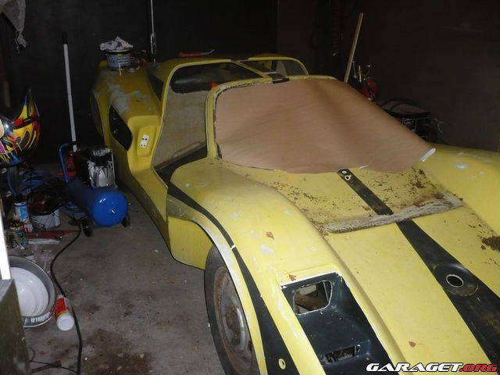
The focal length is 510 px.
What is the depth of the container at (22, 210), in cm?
384.1
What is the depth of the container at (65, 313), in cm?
255.2
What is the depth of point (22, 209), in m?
3.796
